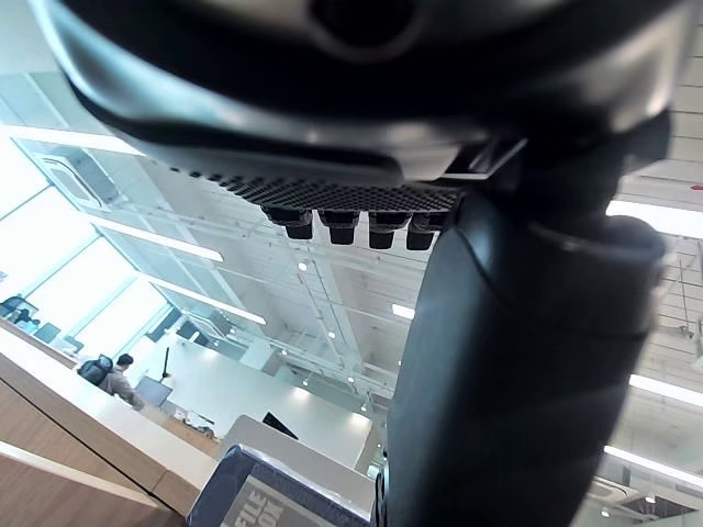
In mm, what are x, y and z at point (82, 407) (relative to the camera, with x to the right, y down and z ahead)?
(-264, 119, 302)

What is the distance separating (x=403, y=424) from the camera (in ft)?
0.209

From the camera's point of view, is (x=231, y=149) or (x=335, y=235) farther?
(x=335, y=235)

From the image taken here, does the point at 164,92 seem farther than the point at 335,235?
No

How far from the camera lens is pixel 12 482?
0.140m

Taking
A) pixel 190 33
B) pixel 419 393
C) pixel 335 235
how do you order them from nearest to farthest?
pixel 190 33, pixel 419 393, pixel 335 235

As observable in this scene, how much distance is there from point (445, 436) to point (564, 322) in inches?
0.99

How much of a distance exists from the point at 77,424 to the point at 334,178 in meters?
0.366

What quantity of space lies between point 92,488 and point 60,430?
0.541 ft

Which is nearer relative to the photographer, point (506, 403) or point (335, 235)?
point (506, 403)

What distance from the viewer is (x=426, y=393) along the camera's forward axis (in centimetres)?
5.7

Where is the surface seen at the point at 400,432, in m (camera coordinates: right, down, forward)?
(0.007, 0.030, 0.064)

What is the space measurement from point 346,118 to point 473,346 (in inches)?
1.46

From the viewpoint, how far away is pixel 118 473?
0.819ft

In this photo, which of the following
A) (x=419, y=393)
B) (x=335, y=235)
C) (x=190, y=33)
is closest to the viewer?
(x=190, y=33)

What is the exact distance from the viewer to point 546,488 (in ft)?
0.159

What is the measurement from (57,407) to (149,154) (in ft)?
1.232

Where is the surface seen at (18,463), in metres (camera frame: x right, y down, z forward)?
(-0.158, 0.083, 0.142)

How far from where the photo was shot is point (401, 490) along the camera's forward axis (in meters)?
0.063

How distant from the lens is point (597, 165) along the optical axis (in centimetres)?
4.2

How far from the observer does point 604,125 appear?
0.041m

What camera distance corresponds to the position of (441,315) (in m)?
0.056

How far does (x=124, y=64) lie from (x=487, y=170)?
0.051m
